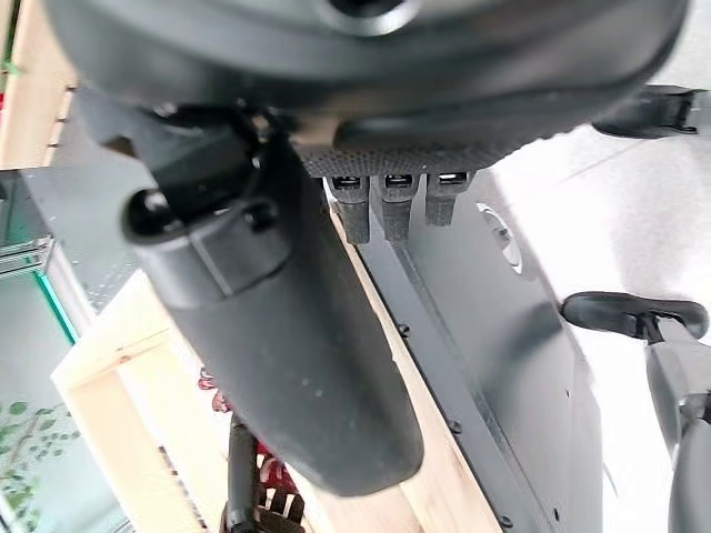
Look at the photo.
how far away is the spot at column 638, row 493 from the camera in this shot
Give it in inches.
24.3 inches
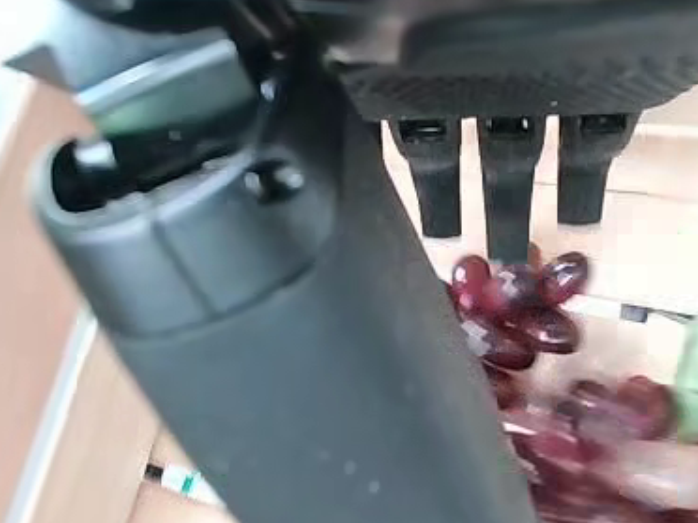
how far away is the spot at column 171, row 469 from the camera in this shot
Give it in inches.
10.1 inches
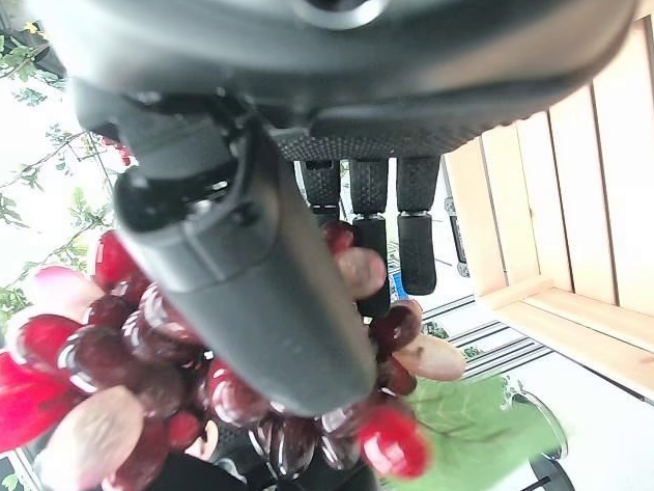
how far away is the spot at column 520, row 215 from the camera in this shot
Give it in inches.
20.0 inches
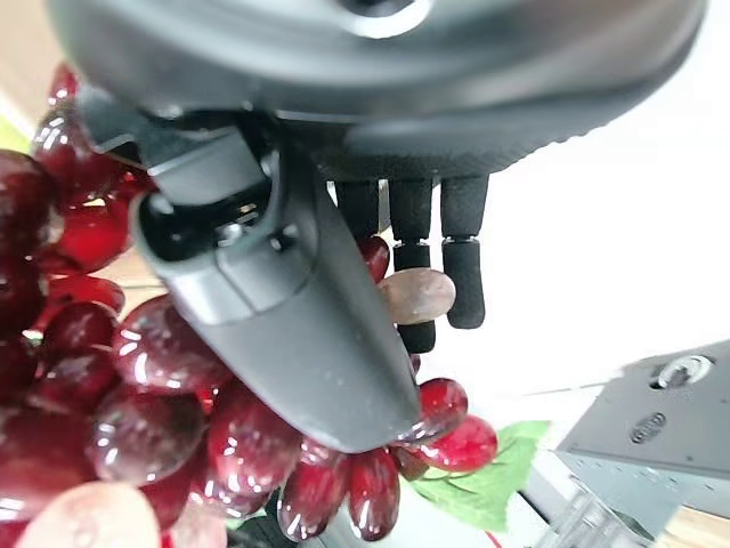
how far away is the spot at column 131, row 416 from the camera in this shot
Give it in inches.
3.2 inches
